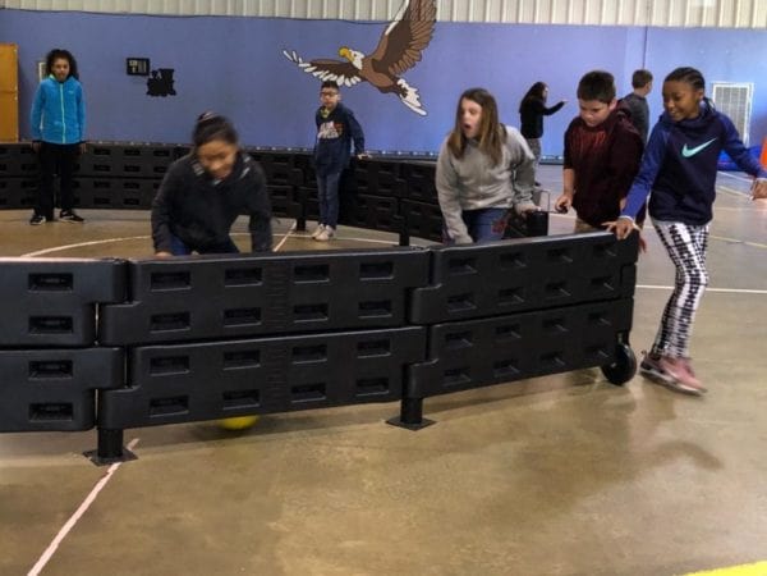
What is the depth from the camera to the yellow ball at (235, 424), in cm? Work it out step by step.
Opposite edges: (218, 424), (257, 420)
Physical span across the view ≈ 18.7 cm
Apparent span = √((257 - 218)² + (424 - 420)²) = 39 px
Focal length ≈ 950 px
Depth = focal length × physical span / apparent span = 950 × 18.7 / 39 = 455.5 cm
